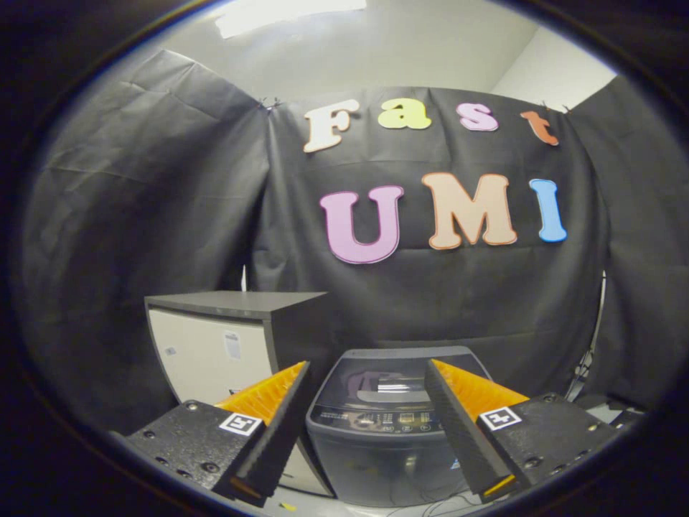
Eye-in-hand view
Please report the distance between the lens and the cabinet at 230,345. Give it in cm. 35.5 centimeters
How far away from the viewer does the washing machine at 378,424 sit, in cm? 31.0 centimeters
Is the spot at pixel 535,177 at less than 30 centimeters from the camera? no
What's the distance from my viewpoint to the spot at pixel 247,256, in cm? 87.3 centimeters
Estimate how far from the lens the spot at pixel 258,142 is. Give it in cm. 90.7 centimeters
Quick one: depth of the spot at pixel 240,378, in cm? 35.2 centimeters
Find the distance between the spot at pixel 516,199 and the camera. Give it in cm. 67.4 centimeters
